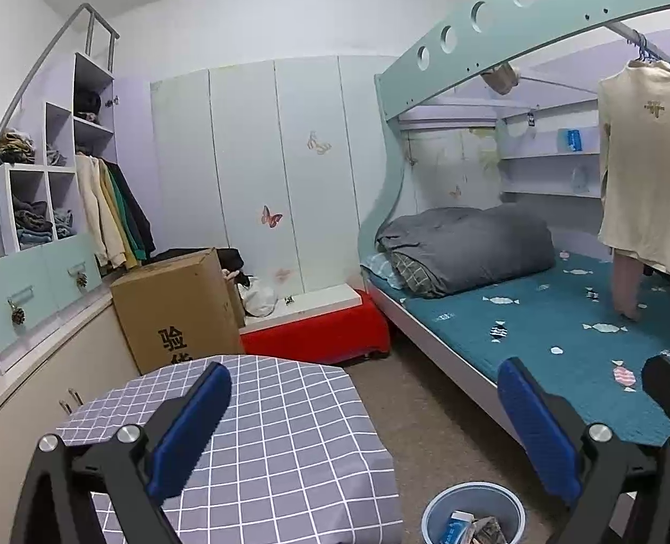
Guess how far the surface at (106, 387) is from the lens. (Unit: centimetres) 93 centimetres
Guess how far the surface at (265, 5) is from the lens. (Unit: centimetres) 158 centimetres
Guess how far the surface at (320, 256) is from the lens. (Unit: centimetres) 200 centimetres
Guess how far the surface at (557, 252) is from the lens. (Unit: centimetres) 171 centimetres
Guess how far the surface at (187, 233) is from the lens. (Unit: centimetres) 179 centimetres
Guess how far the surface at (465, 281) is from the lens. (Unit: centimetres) 145 centimetres
